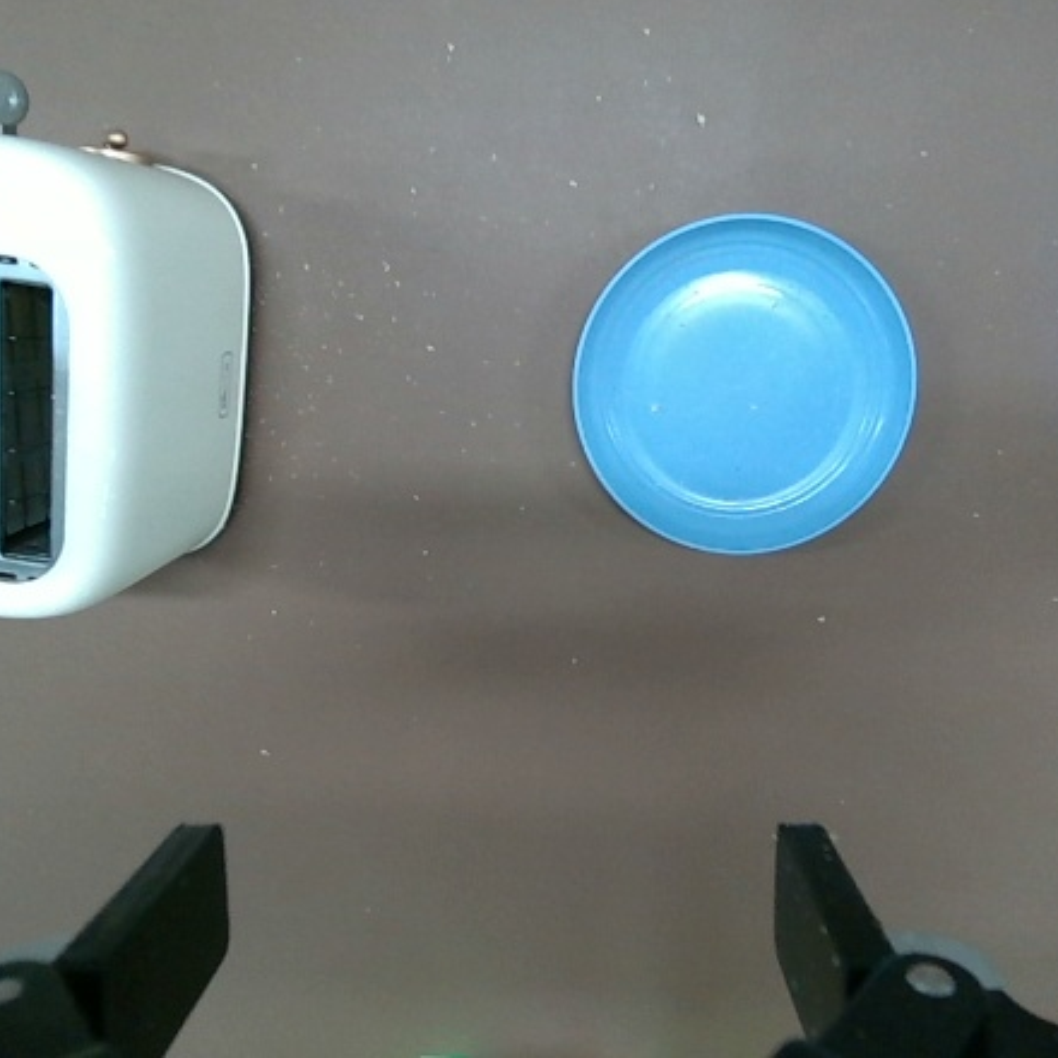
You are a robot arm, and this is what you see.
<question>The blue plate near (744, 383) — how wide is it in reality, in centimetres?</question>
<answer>19.8 cm</answer>
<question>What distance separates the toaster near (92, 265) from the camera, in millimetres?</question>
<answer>407 mm</answer>
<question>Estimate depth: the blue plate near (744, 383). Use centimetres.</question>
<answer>55.7 cm</answer>
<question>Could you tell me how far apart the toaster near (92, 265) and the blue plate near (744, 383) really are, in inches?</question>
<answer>13.8 in</answer>
